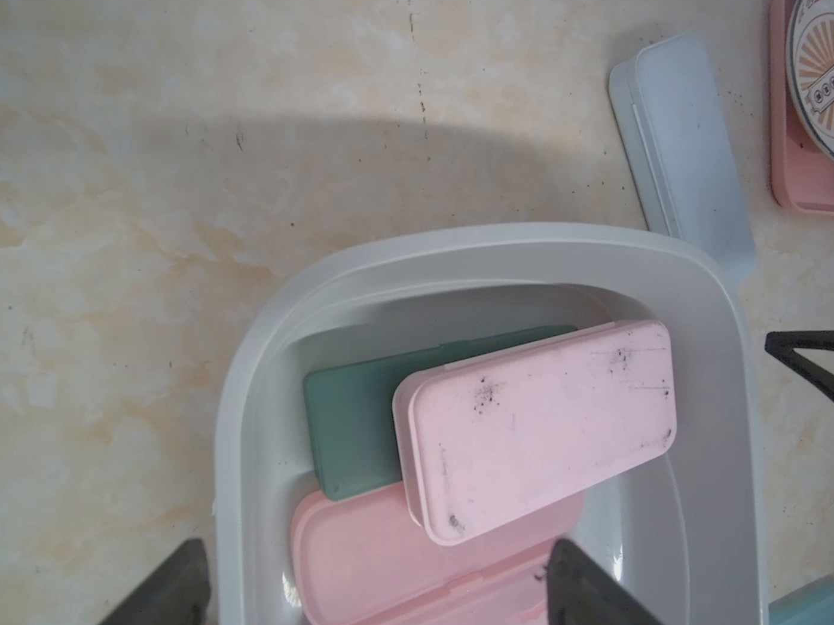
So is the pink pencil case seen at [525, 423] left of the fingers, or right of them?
right
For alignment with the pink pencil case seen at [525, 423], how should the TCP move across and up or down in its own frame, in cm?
right: 9.1 cm, down: 6.4 cm
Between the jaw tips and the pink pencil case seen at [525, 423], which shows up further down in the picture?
the jaw tips
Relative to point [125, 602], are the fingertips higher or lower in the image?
higher
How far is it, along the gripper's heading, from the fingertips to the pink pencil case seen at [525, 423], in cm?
approx. 11.8 cm
